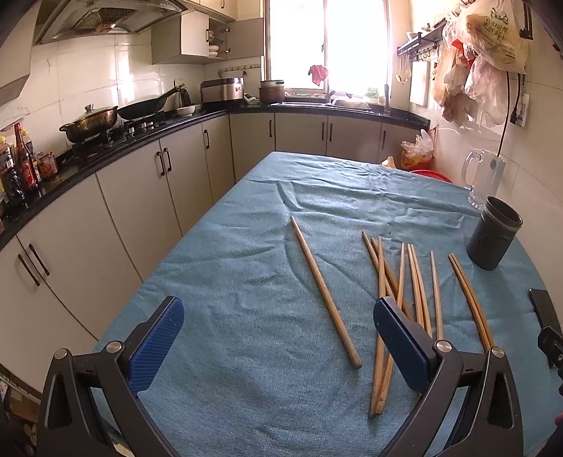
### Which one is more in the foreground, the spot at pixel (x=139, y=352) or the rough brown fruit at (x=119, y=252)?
not visible

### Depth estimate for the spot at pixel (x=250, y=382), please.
~15.5 cm

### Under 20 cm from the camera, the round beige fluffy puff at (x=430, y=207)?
round beige fluffy puff not visible

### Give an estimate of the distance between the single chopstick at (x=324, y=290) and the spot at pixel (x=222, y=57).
~231.6 cm

